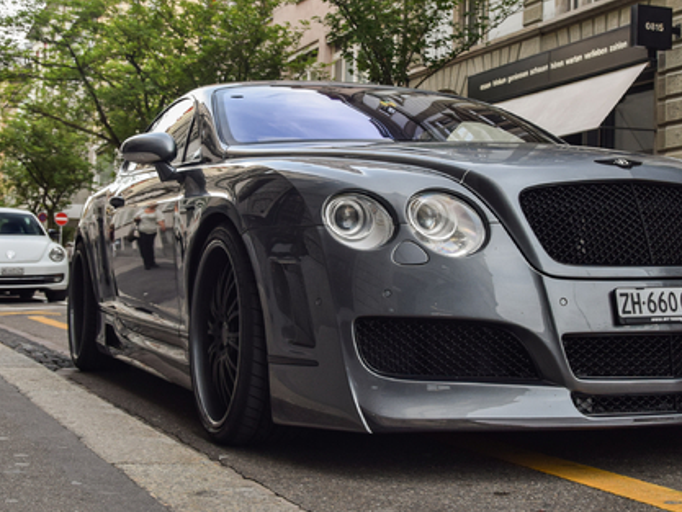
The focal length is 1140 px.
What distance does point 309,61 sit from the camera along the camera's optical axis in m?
26.5

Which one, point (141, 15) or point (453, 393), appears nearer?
point (453, 393)

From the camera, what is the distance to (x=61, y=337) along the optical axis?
9472mm

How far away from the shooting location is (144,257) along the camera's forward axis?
5112 millimetres

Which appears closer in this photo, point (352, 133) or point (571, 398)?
point (571, 398)

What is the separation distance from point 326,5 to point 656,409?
29493 mm

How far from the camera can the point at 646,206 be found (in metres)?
3.56

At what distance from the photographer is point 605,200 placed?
3.52m

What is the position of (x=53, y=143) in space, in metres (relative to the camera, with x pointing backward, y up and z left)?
(-48.20, 4.75, 12.10)

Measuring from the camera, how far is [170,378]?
4.69 meters

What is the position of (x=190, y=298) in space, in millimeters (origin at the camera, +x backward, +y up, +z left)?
(-4318, -160, 567)

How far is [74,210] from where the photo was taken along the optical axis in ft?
247

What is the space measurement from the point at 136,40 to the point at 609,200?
80.0 feet

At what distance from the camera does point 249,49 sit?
84.0ft

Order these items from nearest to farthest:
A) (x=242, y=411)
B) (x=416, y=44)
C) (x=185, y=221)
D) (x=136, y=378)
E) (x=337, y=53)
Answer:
1. (x=242, y=411)
2. (x=185, y=221)
3. (x=136, y=378)
4. (x=416, y=44)
5. (x=337, y=53)

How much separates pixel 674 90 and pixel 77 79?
54.6 feet

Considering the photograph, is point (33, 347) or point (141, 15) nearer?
point (33, 347)

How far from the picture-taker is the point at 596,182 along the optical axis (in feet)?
11.6

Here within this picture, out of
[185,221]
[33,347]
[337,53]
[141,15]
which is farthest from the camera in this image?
[337,53]

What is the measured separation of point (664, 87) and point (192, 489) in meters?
16.2

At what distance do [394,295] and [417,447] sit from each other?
30.0 inches

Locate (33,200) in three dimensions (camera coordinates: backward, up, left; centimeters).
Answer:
(-5300, 257, 1419)

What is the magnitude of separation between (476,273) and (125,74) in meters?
25.9
